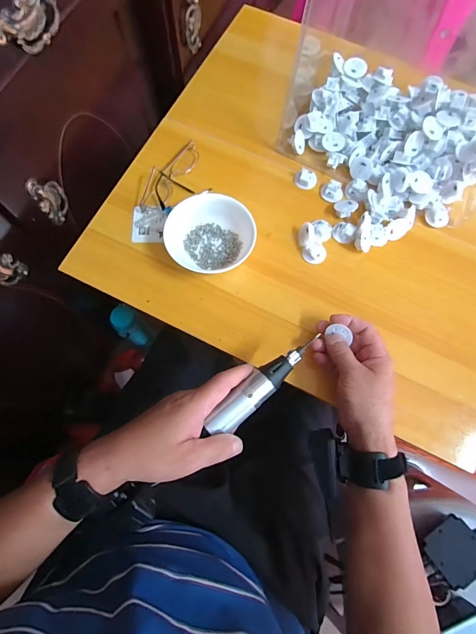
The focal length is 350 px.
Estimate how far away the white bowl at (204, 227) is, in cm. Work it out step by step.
Edges: (162, 233), (257, 233)
Actual size ~ 12.8 cm
Size in the image = 257 - 162 = 95 px
Depth = focal length * actual size / size in the image = 350 * 12.8 / 95 = 47.2 cm
